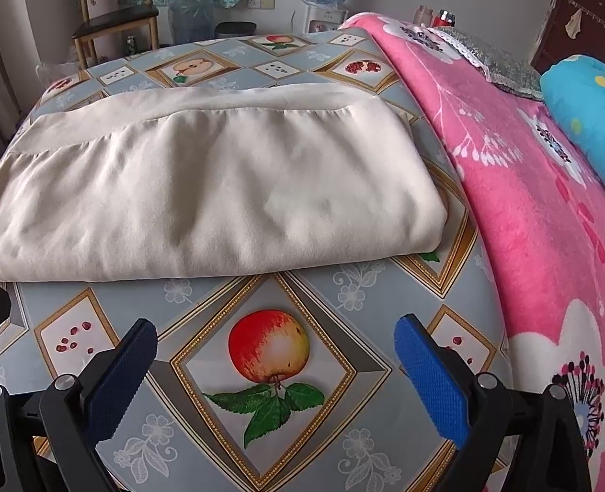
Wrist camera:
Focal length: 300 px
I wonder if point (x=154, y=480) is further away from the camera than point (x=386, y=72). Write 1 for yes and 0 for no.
0
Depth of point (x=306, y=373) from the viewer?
19.2 cm.
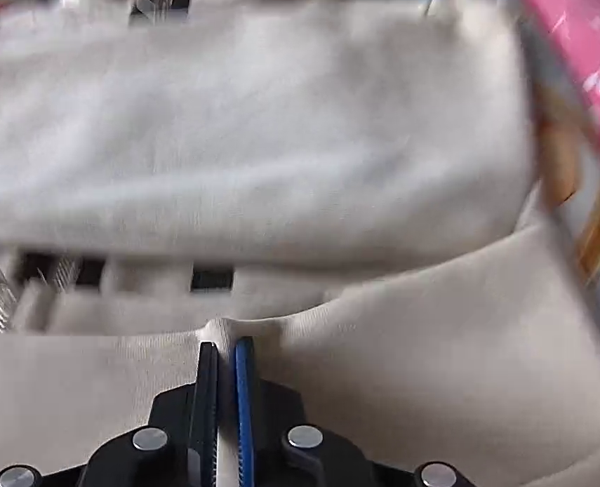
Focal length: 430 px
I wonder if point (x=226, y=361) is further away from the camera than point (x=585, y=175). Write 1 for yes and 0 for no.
0
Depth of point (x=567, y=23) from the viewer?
32.0 cm.
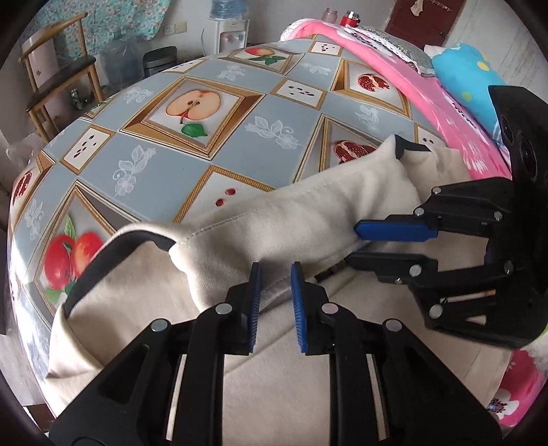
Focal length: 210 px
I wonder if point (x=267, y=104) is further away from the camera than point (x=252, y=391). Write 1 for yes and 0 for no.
1
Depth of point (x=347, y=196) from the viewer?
14.9 cm.
